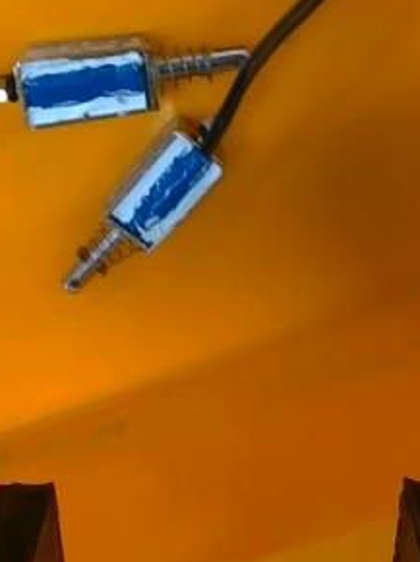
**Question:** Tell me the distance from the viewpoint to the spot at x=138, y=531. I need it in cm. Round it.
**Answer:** 18 cm or so.

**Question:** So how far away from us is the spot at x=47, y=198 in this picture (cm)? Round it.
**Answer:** About 19 cm.

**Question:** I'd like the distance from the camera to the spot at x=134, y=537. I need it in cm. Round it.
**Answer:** Approximately 18 cm.

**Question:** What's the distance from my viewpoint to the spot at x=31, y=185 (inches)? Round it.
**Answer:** Somewhere near 7 in.

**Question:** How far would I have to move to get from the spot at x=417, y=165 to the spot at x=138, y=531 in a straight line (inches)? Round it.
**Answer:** I'd say 4 in.

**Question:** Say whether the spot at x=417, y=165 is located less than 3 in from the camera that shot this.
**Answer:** no

